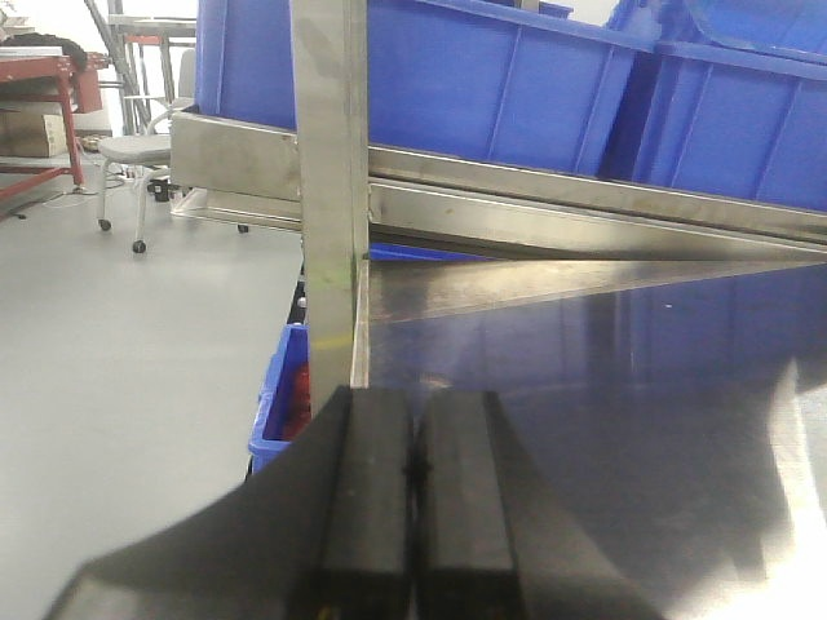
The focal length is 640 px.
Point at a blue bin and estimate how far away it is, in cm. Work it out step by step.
Location: (716, 119)
Endpoints: (714, 192), (736, 51)
Apparent size = sqrt((736 - 714)^2 + (192 - 51)^2) = 143 px
True size: about 14.8 cm
Depth = focal length * true size / apparent size = 640 * 14.8 / 143 = 66.2 cm
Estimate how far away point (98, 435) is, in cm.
170.9
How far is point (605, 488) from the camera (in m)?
0.332
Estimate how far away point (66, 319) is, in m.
2.293
